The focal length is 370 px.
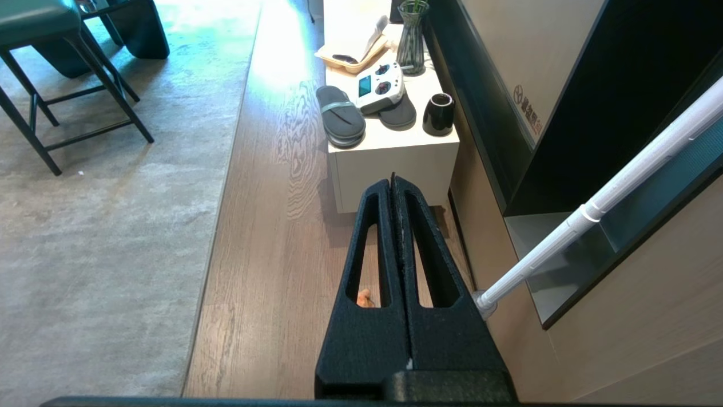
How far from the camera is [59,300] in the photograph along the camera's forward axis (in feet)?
3.998

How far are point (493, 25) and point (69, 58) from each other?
86.81 inches

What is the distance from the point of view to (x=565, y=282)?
845 millimetres

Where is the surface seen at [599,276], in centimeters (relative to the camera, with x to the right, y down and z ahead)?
(42.7, 13.2, 65.5)

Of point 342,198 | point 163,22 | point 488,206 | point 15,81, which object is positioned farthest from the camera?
point 163,22

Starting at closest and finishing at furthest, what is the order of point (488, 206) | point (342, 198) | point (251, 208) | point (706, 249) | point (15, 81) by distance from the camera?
1. point (706, 249)
2. point (488, 206)
3. point (342, 198)
4. point (251, 208)
5. point (15, 81)

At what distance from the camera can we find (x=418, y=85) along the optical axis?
4.102 ft

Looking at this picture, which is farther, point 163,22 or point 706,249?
point 163,22

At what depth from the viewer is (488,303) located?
845 millimetres

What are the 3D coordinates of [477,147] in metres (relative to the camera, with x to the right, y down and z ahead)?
(0.338, -0.165, 1.082)

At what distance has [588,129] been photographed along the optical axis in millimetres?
742

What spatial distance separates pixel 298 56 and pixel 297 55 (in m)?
0.018

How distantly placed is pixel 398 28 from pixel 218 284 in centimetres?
118.6

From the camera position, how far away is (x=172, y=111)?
6.012ft

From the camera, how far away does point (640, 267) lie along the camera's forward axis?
572 mm

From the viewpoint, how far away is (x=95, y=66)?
1.400 metres

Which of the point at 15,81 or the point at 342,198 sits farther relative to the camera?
the point at 15,81

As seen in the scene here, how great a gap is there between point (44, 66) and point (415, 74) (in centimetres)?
225.5

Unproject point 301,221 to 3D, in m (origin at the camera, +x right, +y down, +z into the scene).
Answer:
(-0.238, 0.067, 1.400)

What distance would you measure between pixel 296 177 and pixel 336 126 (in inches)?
20.77

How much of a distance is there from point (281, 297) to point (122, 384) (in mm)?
512

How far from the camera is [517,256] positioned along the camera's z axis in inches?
34.50

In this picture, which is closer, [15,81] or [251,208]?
[251,208]
